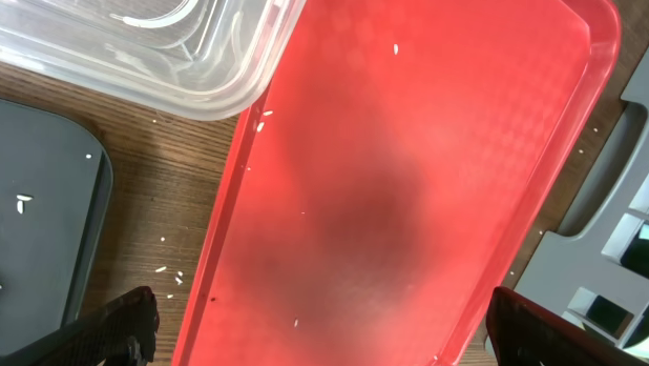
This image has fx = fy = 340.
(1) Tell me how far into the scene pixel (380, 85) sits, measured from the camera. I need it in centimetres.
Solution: 22.9
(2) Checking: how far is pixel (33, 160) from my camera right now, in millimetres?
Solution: 168
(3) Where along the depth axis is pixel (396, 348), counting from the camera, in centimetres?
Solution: 34.2
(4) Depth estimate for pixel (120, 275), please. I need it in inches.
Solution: 8.2
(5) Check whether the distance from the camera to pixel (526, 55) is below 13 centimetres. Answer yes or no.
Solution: no
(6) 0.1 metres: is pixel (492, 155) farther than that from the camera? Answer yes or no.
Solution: yes
